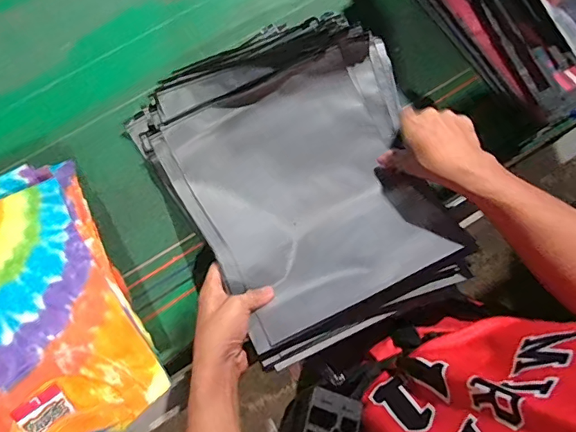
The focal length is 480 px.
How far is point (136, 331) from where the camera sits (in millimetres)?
519

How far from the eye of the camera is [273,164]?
24.56 inches

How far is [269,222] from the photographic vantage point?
23.79 inches

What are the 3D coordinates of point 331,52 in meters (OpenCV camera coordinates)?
(0.056, -0.211, 0.596)

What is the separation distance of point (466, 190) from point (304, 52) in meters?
0.267

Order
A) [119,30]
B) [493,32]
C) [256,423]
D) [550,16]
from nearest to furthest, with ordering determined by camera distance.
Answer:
[550,16] → [493,32] → [119,30] → [256,423]

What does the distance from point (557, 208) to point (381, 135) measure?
237mm

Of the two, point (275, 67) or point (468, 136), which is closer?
point (468, 136)

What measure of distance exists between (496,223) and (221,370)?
32.3cm

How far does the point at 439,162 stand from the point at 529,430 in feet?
0.928

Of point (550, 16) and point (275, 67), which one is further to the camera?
point (275, 67)

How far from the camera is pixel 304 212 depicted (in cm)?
61.8

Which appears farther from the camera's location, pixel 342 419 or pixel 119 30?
pixel 119 30

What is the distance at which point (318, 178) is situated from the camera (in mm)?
630

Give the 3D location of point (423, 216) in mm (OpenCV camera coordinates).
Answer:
(166, -1, 582)

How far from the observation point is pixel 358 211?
0.613 m

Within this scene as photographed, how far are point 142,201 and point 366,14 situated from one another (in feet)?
1.423

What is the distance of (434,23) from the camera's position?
0.662 metres

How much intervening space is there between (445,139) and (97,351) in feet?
1.426

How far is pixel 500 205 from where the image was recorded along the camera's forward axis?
19.11 inches

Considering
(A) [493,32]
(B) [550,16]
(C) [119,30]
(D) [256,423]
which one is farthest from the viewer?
(D) [256,423]

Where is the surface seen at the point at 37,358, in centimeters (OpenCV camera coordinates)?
(-25.0, 14.0, 48.7)

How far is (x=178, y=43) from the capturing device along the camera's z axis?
0.674 metres
